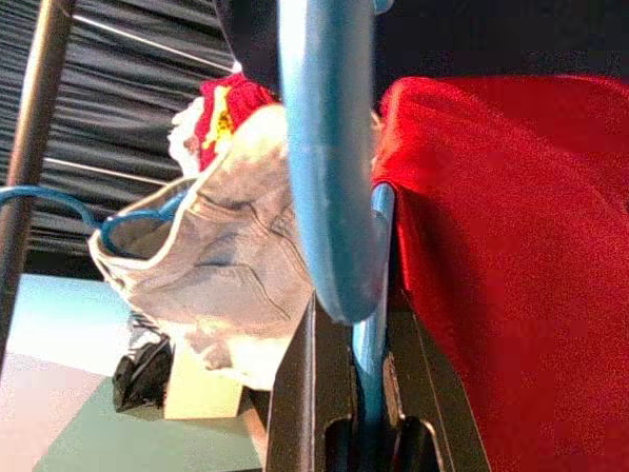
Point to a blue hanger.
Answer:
(325,142)

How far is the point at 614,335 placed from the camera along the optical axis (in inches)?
4.53

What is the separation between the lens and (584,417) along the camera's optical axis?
4.21 inches

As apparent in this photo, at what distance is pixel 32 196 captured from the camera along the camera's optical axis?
0.352 m

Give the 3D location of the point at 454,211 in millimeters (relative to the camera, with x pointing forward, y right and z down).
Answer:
(116, 39, -7)

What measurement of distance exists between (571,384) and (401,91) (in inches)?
4.09

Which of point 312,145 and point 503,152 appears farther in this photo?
point 503,152

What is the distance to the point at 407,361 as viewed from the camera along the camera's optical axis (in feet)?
0.234

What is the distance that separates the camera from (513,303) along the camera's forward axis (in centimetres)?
11.0

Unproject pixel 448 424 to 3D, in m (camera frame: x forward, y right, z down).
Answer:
(0.064, 0.020, 0.029)

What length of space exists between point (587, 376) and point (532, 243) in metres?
0.037

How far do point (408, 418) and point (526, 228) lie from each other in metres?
0.078

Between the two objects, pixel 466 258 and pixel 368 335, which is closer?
pixel 368 335

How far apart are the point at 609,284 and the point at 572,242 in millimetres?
15

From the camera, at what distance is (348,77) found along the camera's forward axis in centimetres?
5.2

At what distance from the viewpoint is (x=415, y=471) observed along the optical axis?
0.066 m

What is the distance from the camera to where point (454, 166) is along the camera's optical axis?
0.409ft

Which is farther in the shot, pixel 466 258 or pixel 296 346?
pixel 466 258
